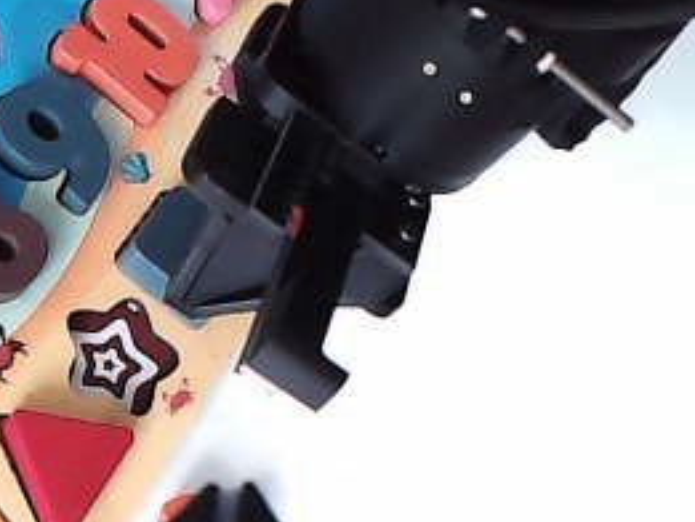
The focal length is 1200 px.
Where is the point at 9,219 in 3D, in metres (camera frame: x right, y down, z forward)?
(-0.102, -0.012, 0.362)

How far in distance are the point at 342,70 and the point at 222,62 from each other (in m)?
0.194

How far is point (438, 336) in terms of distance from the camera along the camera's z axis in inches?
16.65

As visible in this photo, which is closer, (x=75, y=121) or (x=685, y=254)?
(x=75, y=121)

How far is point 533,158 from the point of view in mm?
482

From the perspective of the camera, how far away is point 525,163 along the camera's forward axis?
1.572 ft

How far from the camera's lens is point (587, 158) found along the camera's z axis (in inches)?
19.36

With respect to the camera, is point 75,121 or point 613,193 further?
point 613,193

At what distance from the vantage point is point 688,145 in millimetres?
513

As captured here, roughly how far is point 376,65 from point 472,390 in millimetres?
202

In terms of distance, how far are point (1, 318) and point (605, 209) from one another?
242 millimetres

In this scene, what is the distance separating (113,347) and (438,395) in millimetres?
113

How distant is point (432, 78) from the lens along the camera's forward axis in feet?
0.751

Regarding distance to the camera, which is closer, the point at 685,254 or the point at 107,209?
the point at 107,209

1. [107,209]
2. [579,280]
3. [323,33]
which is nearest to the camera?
[323,33]

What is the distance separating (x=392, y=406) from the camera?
402 millimetres

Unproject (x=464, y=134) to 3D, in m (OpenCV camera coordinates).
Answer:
(0.023, -0.024, 0.238)

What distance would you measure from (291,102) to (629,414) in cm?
23.0

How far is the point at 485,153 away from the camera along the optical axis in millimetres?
247

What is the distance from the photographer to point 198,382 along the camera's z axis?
377 mm

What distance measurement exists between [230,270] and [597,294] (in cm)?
22.1

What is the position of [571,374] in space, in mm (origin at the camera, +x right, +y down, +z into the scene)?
(79, 40, 431)

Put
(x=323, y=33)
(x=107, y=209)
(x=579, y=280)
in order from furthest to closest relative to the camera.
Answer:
(x=579, y=280) → (x=107, y=209) → (x=323, y=33)
